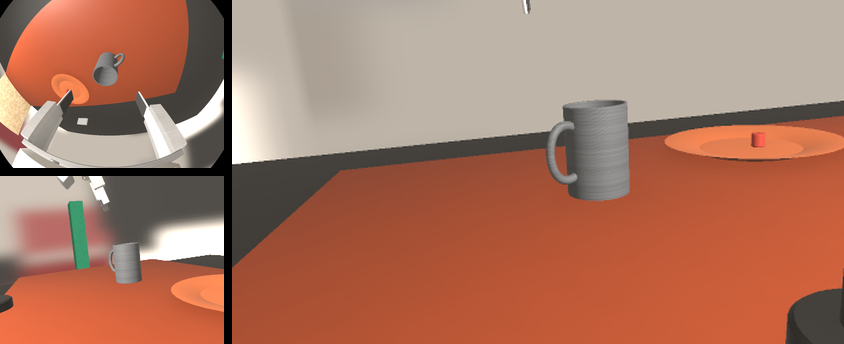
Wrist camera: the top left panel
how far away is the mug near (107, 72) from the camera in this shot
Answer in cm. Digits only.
30.6

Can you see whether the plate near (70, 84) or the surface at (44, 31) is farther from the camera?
plate near (70, 84)

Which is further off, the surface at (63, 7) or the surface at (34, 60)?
surface at (34, 60)

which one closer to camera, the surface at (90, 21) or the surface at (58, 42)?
surface at (90, 21)

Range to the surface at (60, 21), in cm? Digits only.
18.9

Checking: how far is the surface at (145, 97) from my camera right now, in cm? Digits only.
45.1

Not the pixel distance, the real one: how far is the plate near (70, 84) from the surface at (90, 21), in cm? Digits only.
32.2

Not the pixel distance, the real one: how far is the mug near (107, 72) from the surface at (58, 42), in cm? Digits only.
24.5

